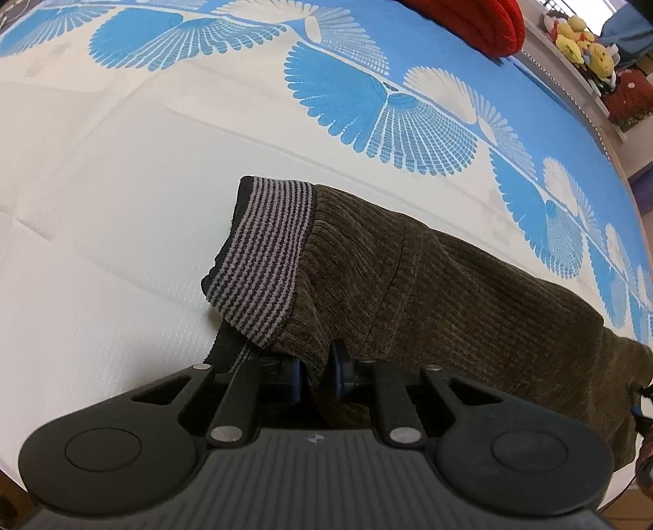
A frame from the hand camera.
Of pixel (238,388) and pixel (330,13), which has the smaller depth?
Pixel (238,388).
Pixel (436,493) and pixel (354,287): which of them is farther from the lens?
Pixel (354,287).
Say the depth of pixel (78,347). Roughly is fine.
Approx. 6 in.
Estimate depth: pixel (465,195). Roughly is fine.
Approx. 13 in.
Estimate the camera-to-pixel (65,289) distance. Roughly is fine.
Approx. 7 in.
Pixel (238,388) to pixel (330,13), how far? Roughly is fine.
Approx. 21 in.
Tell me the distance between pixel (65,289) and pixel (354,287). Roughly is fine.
Approx. 8 in.
